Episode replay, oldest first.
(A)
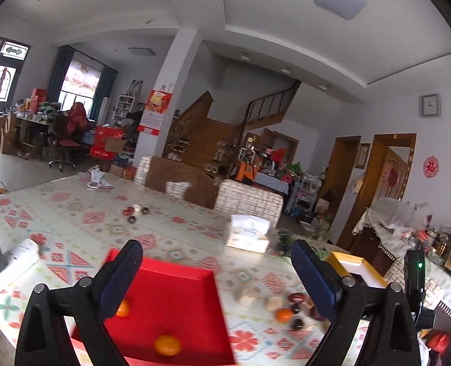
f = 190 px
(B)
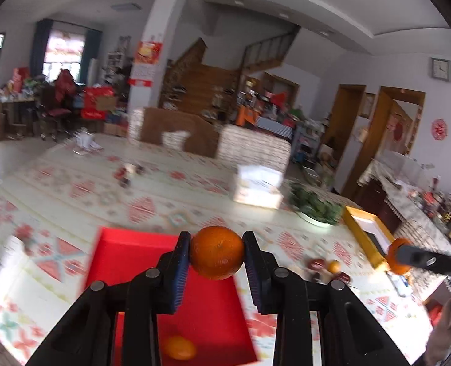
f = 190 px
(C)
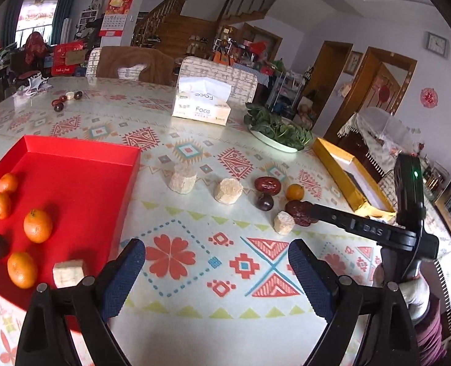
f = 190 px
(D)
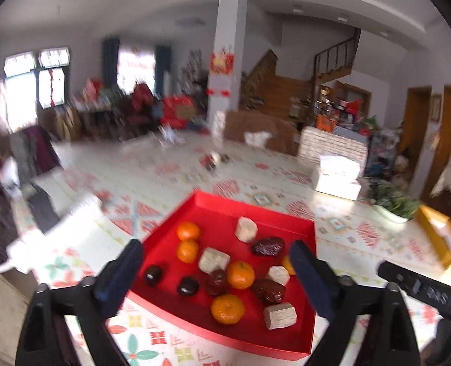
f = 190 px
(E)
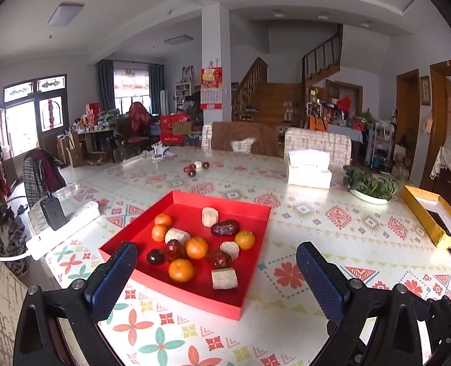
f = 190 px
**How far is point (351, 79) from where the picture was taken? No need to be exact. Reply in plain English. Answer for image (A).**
I'd estimate 7 feet.

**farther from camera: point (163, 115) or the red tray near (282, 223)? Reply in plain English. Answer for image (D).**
Point (163, 115), by depth.

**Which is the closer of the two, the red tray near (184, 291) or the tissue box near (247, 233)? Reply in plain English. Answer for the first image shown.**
That's the red tray.

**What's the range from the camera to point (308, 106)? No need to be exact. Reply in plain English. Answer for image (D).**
Around 9 feet.

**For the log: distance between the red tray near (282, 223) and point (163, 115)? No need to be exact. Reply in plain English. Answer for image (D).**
roughly 10 feet

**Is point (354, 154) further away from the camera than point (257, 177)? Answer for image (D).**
Yes.

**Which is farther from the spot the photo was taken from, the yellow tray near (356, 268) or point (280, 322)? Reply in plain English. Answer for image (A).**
The yellow tray near (356, 268).

